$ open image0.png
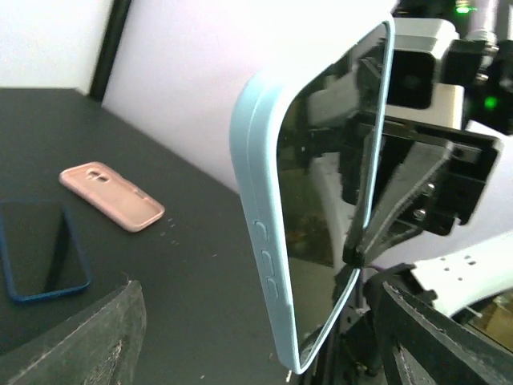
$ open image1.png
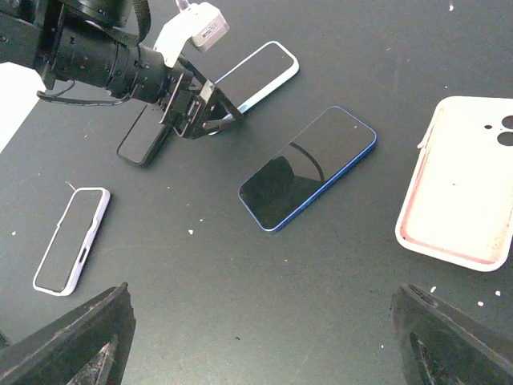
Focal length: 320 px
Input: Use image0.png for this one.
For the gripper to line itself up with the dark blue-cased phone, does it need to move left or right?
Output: left
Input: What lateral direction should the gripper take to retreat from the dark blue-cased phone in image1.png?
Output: left
